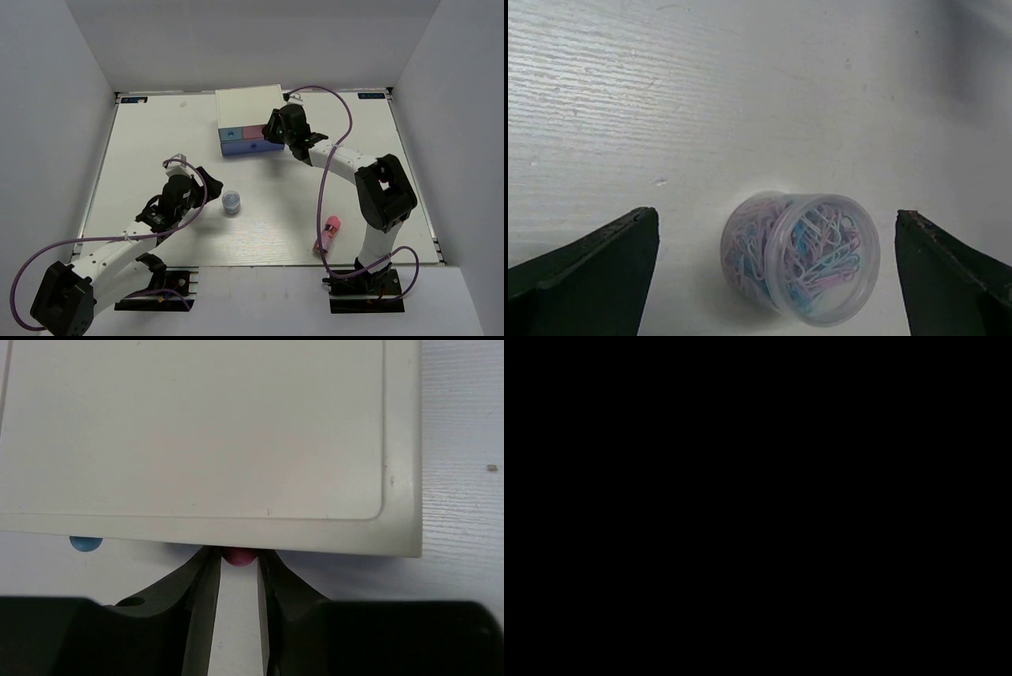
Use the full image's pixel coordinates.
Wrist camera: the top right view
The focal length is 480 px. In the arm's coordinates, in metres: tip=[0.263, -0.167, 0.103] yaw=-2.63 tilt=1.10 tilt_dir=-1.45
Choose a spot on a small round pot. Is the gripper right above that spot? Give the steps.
Small round pot: at (801, 256)
Where the gripper would land: (664, 215)
Gap right in the image ≈ 0.044 m
Gap up in the image ≈ -0.018 m
Image right, in the arm's axes = (cos(yaw), sin(yaw)) = (cos(-2.63), sin(-2.63)) = (-0.872, -0.490)
Image up, in the arm's axes = (-sin(yaw), cos(yaw)) = (0.490, -0.872)
Move = gap right * image right + gap up * image up = 0.044 * (-0.872, -0.490) + (-0.018) * (0.490, -0.872) = (-0.047, -0.006) m
New position = tip + move = (0.263, -0.167) + (-0.047, -0.006) = (0.216, -0.173) m
Length of the move = sqrt((-0.047)^2 + (-0.006)^2) = 0.047 m
Lined up (within 0.02 m)? 0.047 >= 0.02, so no
